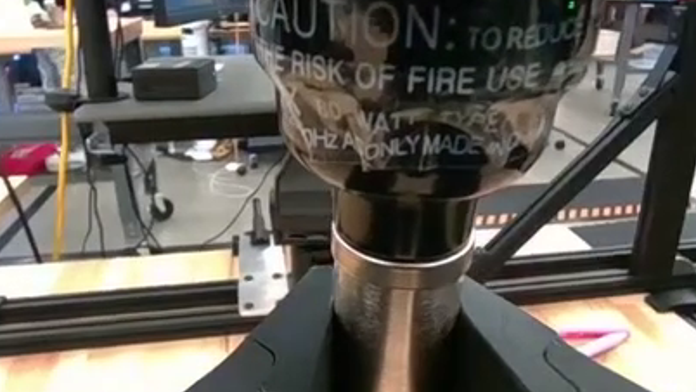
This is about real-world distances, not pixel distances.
| dist pixel 662,233 to pixel 599,281 | 3 inches |
| depth to pixel 662,233 | 22 inches |
| spatial distance pixel 544,49 to pixel 321,9 | 1 inch |
| range to pixel 406,375 | 3 inches |
| farther object (pixel 277,16 | pixel 599,281) | pixel 599,281 |
